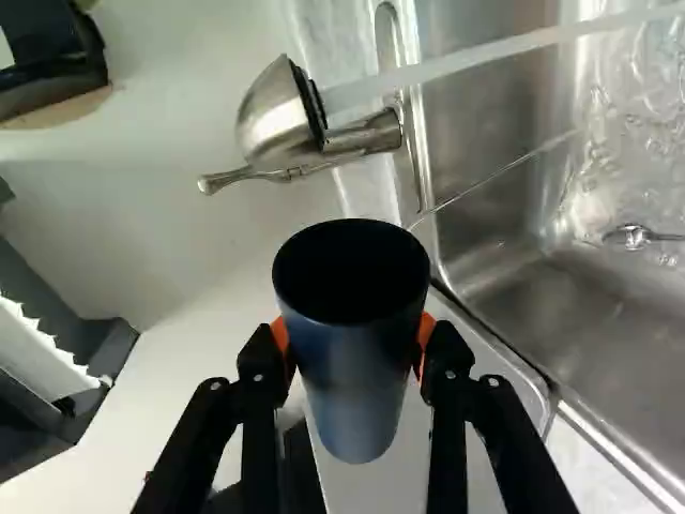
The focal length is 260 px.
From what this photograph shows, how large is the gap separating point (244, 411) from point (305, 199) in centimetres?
39.9

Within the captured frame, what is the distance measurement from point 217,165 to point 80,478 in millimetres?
749

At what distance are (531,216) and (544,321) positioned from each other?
6.98 inches

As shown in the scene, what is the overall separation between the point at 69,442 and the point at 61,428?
0.061ft

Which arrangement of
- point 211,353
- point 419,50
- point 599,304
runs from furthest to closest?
point 211,353, point 599,304, point 419,50

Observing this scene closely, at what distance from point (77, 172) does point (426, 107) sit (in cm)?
47.3

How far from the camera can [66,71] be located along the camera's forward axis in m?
0.277

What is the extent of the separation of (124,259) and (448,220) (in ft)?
1.690

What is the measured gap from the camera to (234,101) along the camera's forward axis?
14.57 inches

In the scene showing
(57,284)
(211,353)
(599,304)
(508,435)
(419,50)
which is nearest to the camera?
(508,435)

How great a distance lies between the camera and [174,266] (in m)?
0.435

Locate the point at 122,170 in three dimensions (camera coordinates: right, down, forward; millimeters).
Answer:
(-326, -137, 359)

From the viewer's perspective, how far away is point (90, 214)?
14.44 inches

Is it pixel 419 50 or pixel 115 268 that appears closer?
pixel 419 50

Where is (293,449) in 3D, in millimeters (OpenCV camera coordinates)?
(-120, 375, 527)

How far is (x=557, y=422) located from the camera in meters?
0.299

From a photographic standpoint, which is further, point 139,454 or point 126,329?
point 139,454

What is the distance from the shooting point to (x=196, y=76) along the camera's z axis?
13.54 inches

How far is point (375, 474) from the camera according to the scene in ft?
1.404

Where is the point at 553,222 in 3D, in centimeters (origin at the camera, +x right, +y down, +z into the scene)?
(32.1, -7.2, 40.4)

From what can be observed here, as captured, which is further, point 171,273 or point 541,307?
point 171,273

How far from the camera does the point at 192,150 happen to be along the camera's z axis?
14.85 inches

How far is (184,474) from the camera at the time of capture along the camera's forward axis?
86 mm
